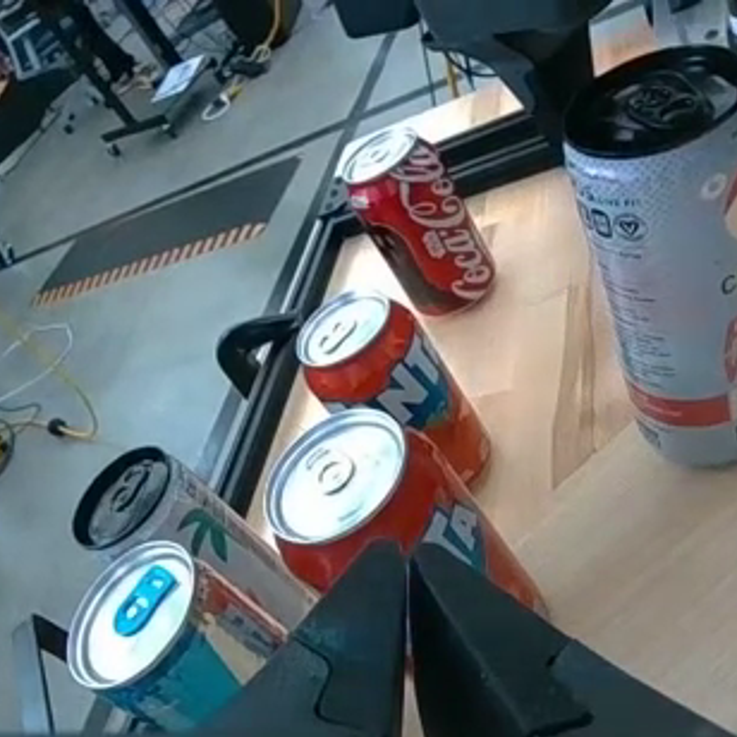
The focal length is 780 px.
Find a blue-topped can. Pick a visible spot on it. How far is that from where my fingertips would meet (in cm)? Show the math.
Where the fingertips would meet: pixel (406, 573), depth ≈ 11.0 cm
Blue-topped can: pixel (175, 637), depth ≈ 23.2 cm
Forward = object depth - fingertip depth = 23.2 - 11.0 = 12.2 cm
Right of the fingertips ≈ -5.8 cm
Down from the fingertips ≈ 4.1 cm
Distance = √(forward² + right² + down²) = √(12.2² + (-5.8)² + 4.1²) = 14.1 cm
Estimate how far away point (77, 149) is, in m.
4.890
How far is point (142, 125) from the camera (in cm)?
420.1
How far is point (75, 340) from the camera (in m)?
3.083
